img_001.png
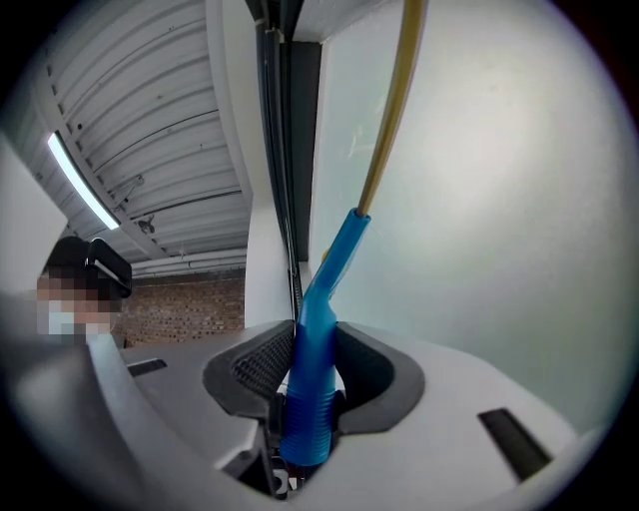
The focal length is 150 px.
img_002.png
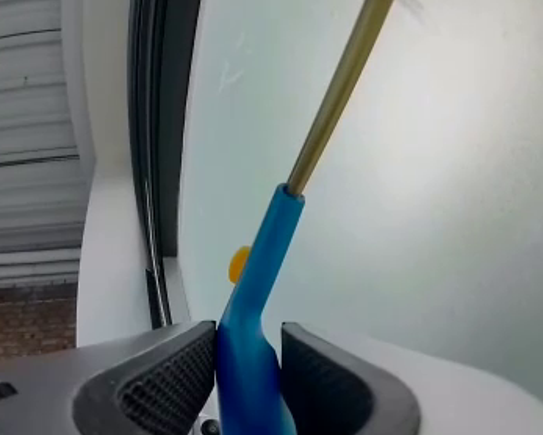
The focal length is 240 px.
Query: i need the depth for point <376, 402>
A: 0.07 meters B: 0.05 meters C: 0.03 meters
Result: B
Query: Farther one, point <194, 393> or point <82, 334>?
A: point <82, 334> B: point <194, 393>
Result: A
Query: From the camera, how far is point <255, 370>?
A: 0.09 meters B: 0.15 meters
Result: A
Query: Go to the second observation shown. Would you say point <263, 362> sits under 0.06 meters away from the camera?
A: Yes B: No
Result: B
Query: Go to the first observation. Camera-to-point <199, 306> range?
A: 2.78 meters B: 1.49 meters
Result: B
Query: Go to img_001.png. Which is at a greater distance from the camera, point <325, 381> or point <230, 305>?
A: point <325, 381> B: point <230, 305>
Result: B
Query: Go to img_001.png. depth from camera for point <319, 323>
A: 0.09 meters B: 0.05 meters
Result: A
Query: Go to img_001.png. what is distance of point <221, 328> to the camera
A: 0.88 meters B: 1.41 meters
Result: B
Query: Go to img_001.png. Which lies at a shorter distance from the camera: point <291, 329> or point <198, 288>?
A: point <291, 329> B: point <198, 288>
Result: A
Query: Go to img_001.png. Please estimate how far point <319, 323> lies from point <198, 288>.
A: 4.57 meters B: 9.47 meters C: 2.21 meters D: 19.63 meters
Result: C
